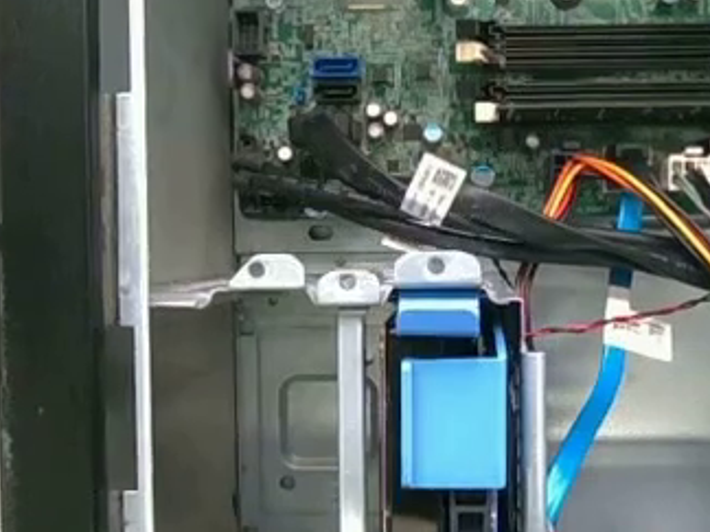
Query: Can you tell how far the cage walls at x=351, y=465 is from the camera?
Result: 17.9 cm
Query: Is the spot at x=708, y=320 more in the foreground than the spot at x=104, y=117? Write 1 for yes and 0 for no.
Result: 0
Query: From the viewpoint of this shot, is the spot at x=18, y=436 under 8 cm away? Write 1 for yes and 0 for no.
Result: 0
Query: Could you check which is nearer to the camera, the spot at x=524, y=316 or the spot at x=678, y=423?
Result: the spot at x=524, y=316
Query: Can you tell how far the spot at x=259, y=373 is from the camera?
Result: 33.7 cm
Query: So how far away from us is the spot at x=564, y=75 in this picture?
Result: 29.9 cm
